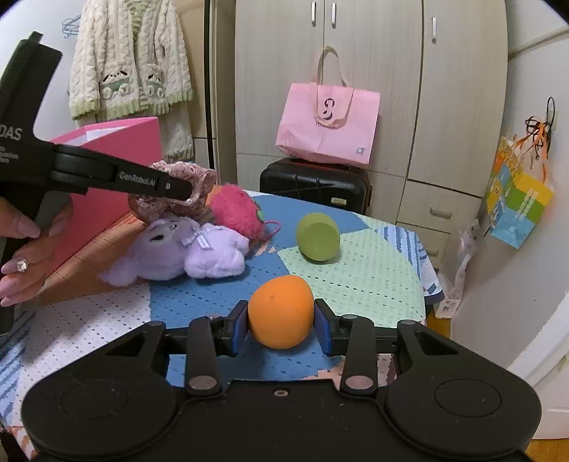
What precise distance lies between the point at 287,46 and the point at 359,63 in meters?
0.268

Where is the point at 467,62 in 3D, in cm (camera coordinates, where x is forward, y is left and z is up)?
(57.4, -65.1, 64.2)

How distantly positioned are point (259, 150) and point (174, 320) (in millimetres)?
968

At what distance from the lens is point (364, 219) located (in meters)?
0.318

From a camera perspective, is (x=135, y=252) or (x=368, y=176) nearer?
(x=135, y=252)

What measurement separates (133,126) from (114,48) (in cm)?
84.5

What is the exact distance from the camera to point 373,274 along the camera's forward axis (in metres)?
0.230

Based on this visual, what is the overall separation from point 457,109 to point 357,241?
83.9 centimetres

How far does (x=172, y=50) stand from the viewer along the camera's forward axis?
843 millimetres

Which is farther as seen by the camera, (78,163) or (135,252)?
(135,252)

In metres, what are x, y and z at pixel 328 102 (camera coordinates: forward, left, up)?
(0.773, -0.159, 0.476)

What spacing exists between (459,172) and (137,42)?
4.543ft

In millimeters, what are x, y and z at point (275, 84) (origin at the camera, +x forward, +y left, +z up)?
(862, 18, 612)

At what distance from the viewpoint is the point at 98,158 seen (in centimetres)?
10.9

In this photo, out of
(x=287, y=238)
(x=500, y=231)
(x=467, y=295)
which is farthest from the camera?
(x=467, y=295)

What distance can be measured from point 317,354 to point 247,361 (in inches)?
1.78

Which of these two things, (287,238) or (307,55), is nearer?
(287,238)

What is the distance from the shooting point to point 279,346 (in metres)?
0.130

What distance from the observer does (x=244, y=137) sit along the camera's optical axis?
40.28 inches

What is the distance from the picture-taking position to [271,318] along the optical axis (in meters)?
0.126

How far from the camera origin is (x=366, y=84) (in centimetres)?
76.4

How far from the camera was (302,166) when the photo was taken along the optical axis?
2.793 feet

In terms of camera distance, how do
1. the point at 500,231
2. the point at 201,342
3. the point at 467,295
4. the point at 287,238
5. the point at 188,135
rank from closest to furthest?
the point at 201,342 → the point at 287,238 → the point at 500,231 → the point at 467,295 → the point at 188,135
